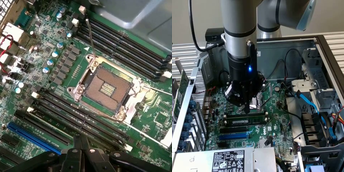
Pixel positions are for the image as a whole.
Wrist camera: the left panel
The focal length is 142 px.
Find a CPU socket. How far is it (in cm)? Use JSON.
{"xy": [106, 87], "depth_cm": 21.0}
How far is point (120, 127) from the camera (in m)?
0.21
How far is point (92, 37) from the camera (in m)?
0.21
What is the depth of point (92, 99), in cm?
20.7
